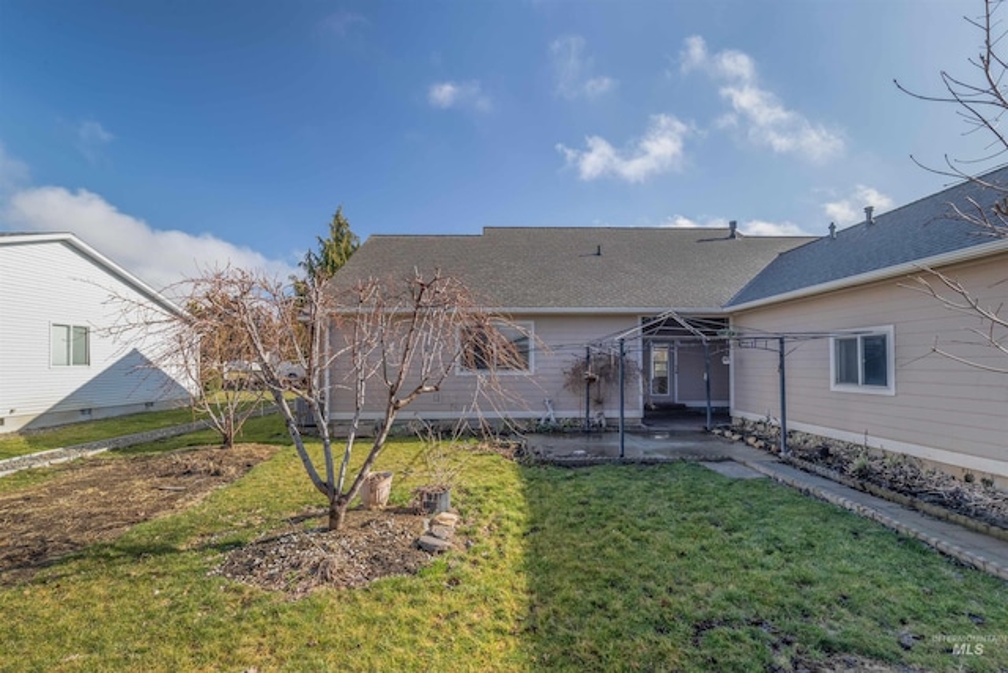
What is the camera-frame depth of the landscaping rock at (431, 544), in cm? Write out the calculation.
Opposite edges: (416, 540), (449, 549)
Real size across the line of sight ≈ 32.8 cm
Size in pixels = √((449 − 416)² + (549 − 540)²) = 34 px
Focal length ≈ 440 px
Depth = focal length × real size / size in pixels = 440 × 32.8 / 34 = 424.5 cm
